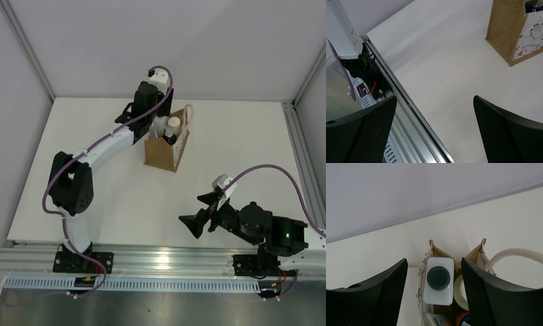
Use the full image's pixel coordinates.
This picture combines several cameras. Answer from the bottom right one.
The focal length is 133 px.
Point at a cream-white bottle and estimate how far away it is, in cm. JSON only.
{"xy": [460, 292], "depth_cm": 21.0}
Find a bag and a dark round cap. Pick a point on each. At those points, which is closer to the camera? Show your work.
Bag: pixel (475, 254), depth ≈ 24.5 cm
Dark round cap: pixel (438, 280), depth ≈ 19.2 cm
Compare the depths: 19.2 < 24.5
Answer: dark round cap
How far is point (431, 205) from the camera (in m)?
0.439
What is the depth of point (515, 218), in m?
0.430
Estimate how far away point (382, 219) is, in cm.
43.2
